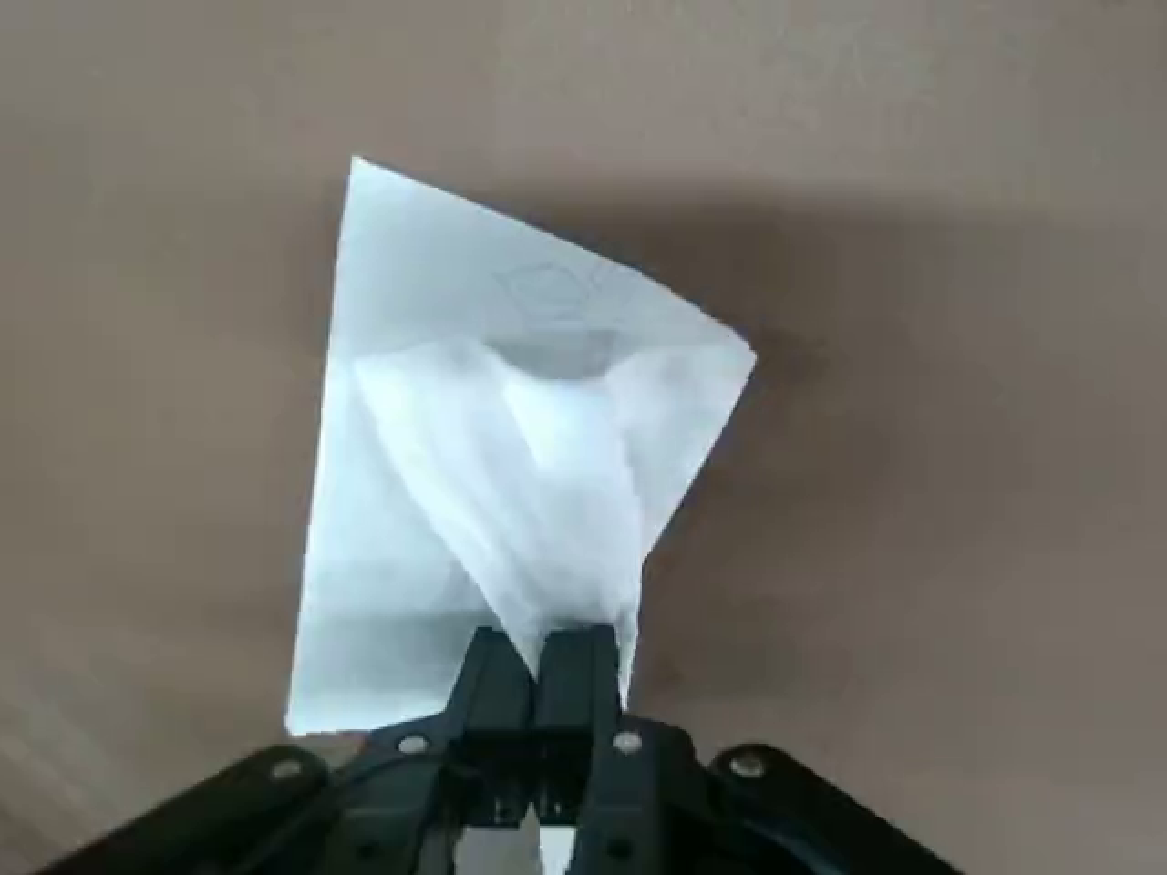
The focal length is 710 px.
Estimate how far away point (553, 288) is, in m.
0.141
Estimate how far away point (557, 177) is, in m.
0.130
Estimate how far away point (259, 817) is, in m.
0.087
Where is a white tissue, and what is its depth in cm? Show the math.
Location: (529, 400)
Opposite edges: (320, 445), (688, 486)
Span in pixels = sqrt((688 - 320)^2 + (486 - 445)^2) = 370 px
Real span: about 8.2 cm
Depth = focal length * real span / span in pixels = 710 * 8.2 / 370 = 15.7 cm
